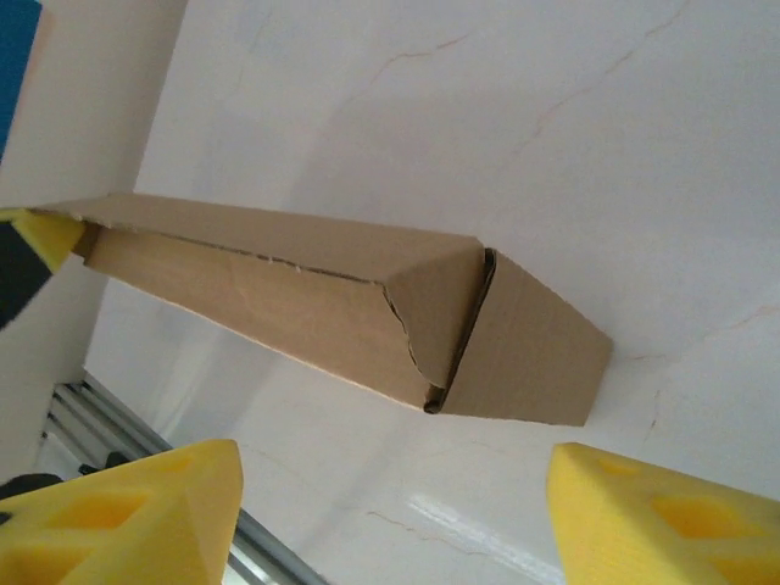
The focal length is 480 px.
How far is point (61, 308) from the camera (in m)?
0.676
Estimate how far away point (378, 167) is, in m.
0.390
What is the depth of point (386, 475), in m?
0.337
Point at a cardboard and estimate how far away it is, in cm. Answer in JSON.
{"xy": [534, 354], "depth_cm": 18.1}
